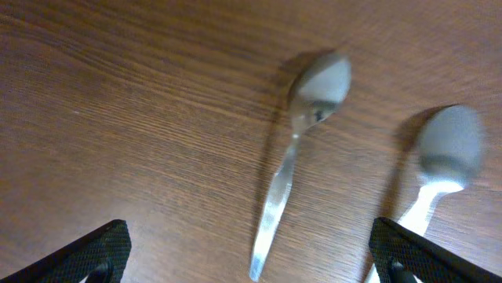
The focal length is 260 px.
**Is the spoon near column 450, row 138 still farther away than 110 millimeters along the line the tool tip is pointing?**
Nope

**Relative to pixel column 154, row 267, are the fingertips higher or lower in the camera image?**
Higher

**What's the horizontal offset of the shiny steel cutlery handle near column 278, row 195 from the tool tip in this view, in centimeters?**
Right 1.6 centimeters

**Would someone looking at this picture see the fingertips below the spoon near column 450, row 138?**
Yep

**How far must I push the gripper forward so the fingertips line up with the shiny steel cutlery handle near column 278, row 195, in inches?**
1.9 inches

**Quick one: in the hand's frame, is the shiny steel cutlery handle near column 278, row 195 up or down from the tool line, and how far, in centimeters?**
Down 2.1 centimeters

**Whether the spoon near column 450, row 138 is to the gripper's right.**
Yep

